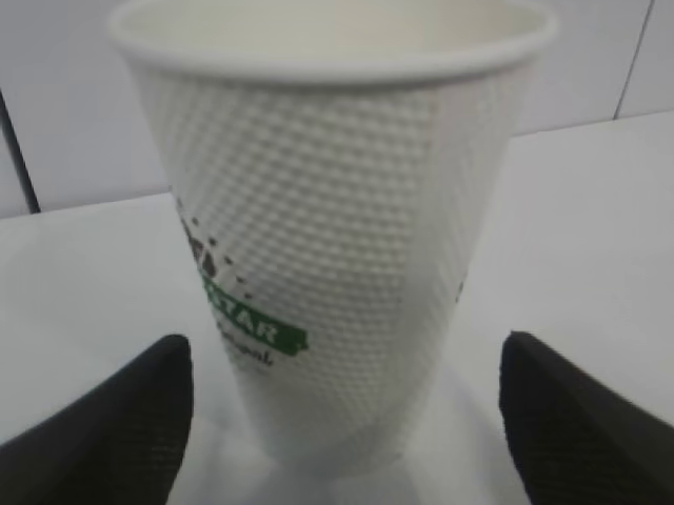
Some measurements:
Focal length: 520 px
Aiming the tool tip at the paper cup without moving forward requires 0 cm to the left and 6 cm up.
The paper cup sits 8 cm from the camera.
